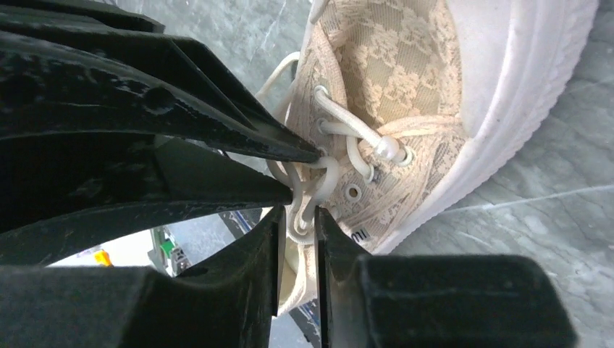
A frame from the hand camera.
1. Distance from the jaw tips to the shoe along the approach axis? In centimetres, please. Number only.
1.9
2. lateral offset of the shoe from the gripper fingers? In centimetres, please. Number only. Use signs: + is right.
+4.9
